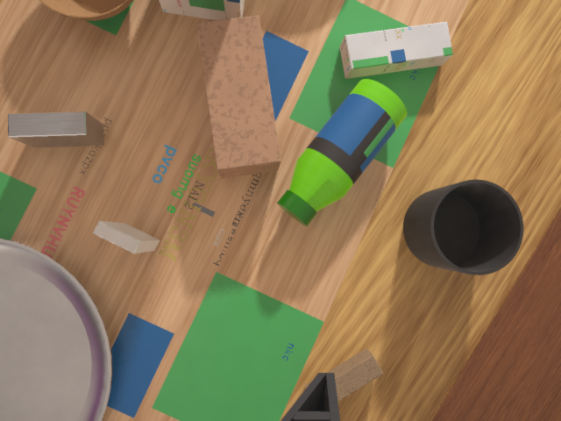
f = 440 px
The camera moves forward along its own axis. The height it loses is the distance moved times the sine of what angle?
85°.

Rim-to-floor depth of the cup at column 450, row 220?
0.056 m.

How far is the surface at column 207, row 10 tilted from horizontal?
90°.

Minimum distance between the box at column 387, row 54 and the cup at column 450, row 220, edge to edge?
0.105 m.

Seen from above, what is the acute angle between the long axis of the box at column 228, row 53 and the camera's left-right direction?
81°.

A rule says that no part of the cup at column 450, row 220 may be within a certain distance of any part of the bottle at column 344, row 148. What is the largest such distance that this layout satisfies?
0.051 m.

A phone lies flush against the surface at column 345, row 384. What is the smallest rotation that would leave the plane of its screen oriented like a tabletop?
0°.

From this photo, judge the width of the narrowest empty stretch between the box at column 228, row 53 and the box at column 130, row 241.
0.071 m.

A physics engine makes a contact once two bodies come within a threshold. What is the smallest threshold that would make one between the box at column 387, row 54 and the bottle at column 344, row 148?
0.011 m.

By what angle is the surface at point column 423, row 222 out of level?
89°.

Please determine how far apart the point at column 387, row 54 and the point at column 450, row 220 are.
0.146 m.

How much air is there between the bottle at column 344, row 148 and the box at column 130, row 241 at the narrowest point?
0.099 m.

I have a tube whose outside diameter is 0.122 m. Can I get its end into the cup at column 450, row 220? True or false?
False.

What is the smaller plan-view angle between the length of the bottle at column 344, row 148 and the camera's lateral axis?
52°.

